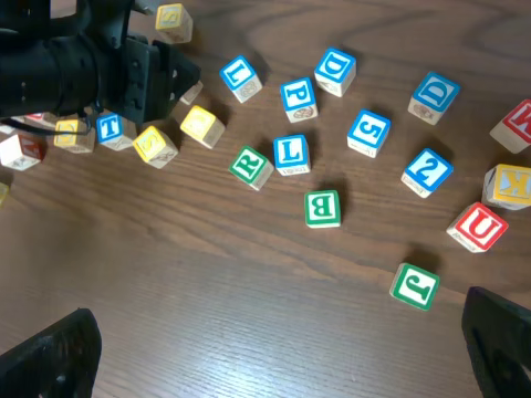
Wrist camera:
(1) how much do we shift the wrist sideways to center the fingers on the cube near (x=523, y=126)
In m, please.
Solution: 0.211 meters to the right
(2) How deep is the cube near (x=523, y=126) relative to the fingertips, in the gripper's pointing direction, in m?
Solution: 0.223 meters
